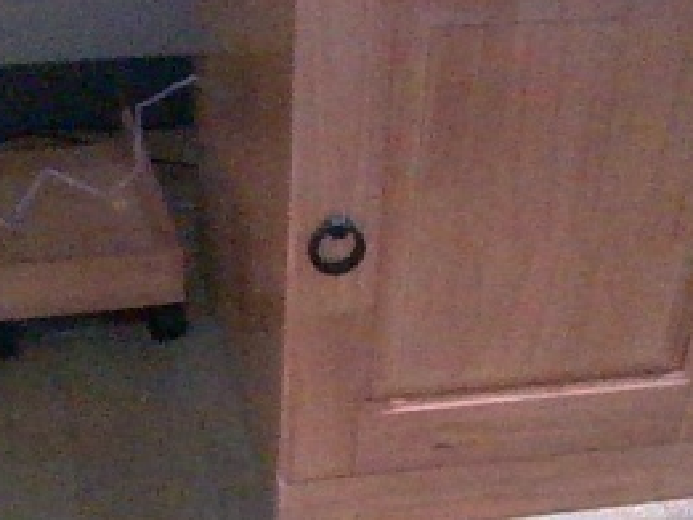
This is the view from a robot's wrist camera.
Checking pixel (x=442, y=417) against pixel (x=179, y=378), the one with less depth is pixel (x=442, y=417).
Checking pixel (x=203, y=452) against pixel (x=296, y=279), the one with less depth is pixel (x=296, y=279).
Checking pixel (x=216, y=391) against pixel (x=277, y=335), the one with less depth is pixel (x=277, y=335).
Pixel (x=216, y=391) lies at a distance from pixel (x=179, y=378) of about 0.050m.
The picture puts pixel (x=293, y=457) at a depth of 0.840m.
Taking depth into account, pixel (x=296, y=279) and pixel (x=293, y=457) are 0.153m apart.
